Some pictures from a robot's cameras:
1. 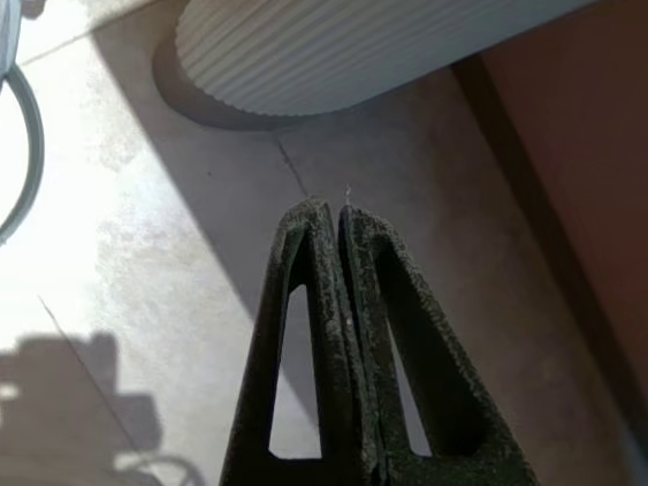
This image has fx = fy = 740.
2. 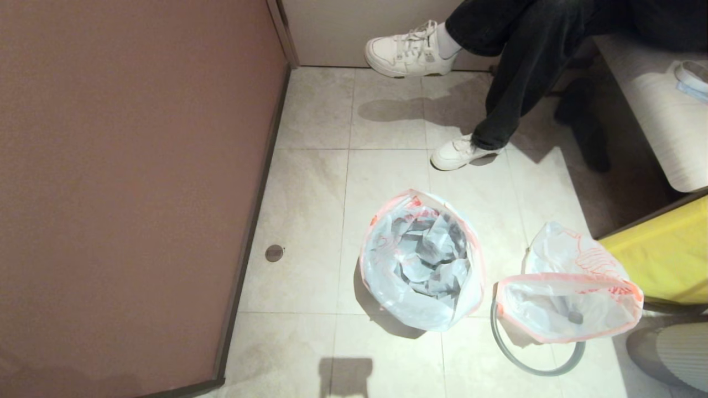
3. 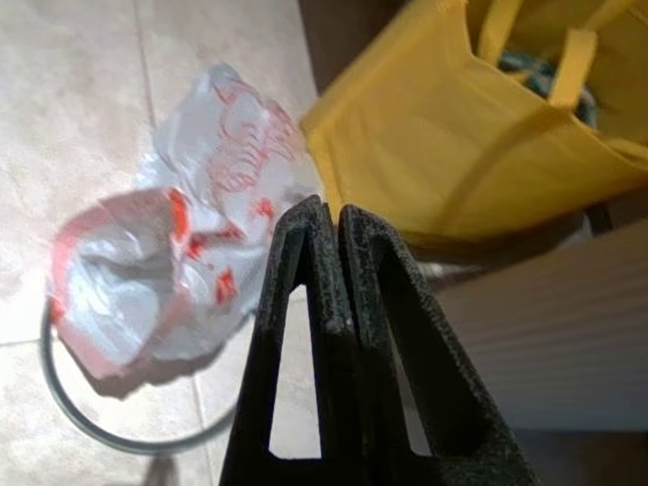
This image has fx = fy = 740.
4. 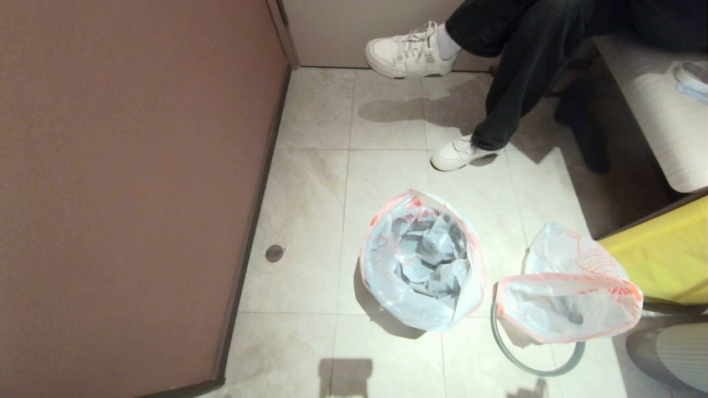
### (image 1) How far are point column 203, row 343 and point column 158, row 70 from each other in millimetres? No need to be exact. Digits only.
291

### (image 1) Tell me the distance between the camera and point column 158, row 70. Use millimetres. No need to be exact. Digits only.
770

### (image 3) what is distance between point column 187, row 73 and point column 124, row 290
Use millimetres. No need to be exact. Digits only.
291

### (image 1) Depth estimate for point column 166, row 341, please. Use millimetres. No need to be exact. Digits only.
762

